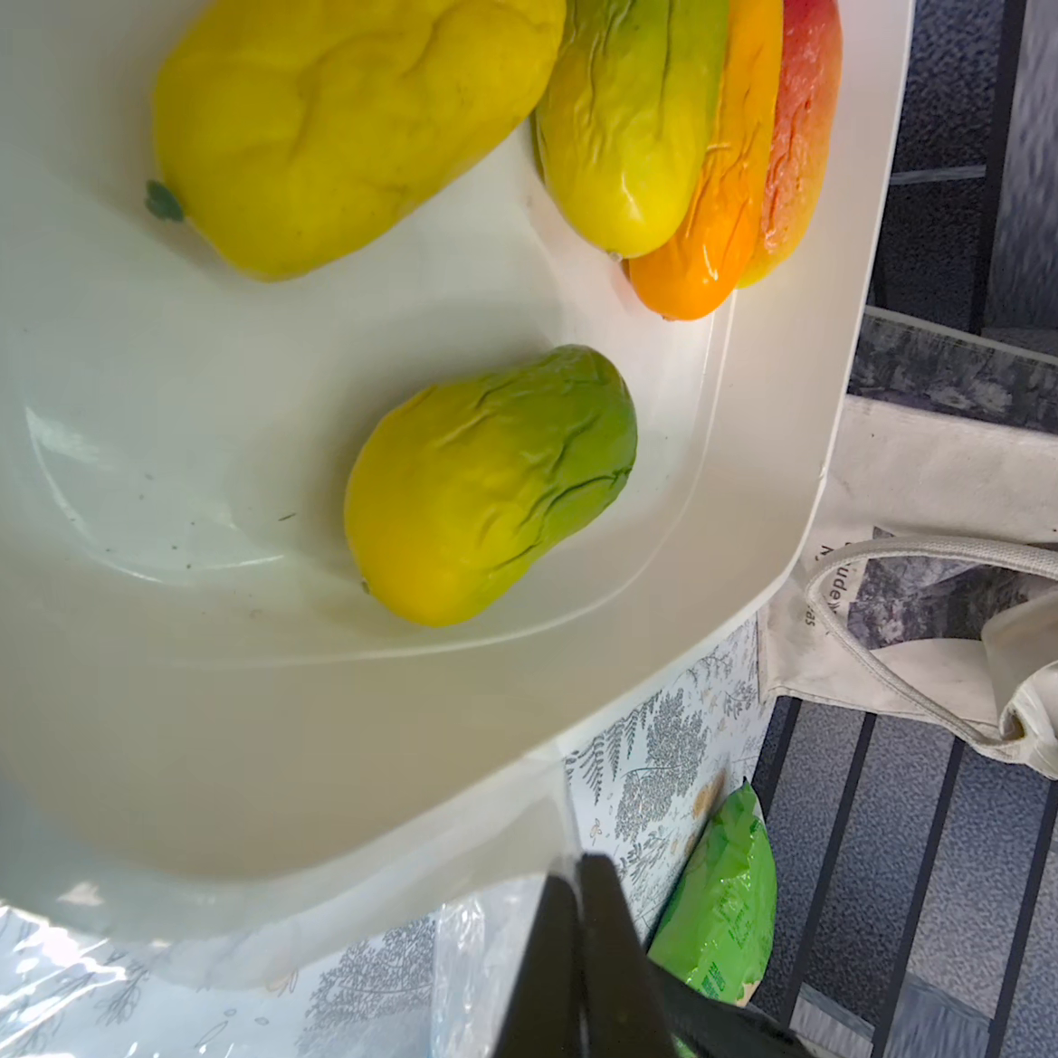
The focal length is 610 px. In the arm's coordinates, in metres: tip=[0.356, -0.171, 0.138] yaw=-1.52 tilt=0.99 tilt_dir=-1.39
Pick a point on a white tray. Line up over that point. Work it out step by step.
White tray: at (34, 432)
Going straight down, the gripper lands at: (309, 728)
Offset right in the picture ≈ -0.019 m
Offset up in the picture ≈ 0.058 m
Picture right, in the arm's axes = (cos(yaw), sin(yaw)) = (cos(-1.52), sin(-1.52)) = (0.051, -0.999)
Picture up, in the arm's axes = (-sin(yaw), cos(yaw)) = (0.999, 0.051)
Move = offset right * picture right + offset up * picture up = -0.019 * (0.051, -0.999) + 0.058 * (0.999, 0.051) = (0.057, 0.022) m
New position = tip + move = (0.356, -0.171) + (0.057, 0.022) = (0.413, -0.149) m
Distance to move = sqrt(0.057^2 + 0.022^2) = 0.061 m
Lined up to begin with (within 0.02 m)? 0.061 >= 0.02, so no
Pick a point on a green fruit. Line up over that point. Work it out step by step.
Green fruit: at (493, 465)
Going straight down, the gripper lands at: (309, 728)
Offset right in the picture ≈ 0.058 m
Offset up in the picture ≈ 0.042 m
Picture right, in the arm's axes = (cos(yaw), sin(yaw)) = (cos(-1.52), sin(-1.52)) = (0.051, -0.999)
Picture up, in the arm's axes = (-sin(yaw), cos(yaw)) = (0.999, 0.051)
Move = offset right * picture right + offset up * picture up = 0.058 * (0.051, -0.999) + 0.042 * (0.999, 0.051) = (0.045, -0.056) m
New position = tip + move = (0.356, -0.171) + (0.045, -0.056) = (0.401, -0.227) m
Distance to move = sqrt(0.045^2 + (-0.056)^2) = 0.072 m
Lined up to begin with (within 0.02 m)? 0.072 >= 0.02, so no
